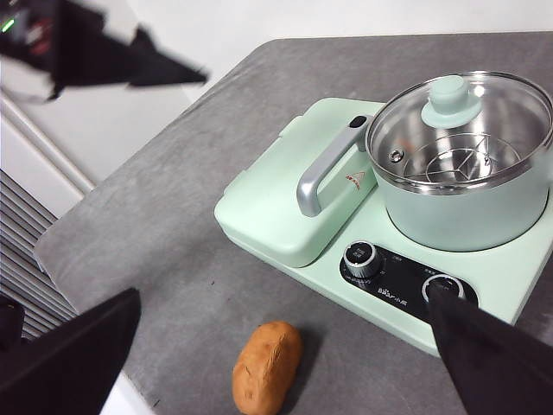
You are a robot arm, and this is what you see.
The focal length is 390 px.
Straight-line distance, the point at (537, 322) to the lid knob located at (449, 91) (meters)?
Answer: 0.222 meters
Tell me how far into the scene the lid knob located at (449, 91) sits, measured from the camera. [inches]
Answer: 12.7 inches
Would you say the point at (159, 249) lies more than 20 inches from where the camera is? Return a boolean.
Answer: True
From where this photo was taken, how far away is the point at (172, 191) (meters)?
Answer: 0.750 meters
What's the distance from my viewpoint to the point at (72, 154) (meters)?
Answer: 1.321 meters
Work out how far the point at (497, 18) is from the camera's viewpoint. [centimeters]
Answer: 66.3 centimeters
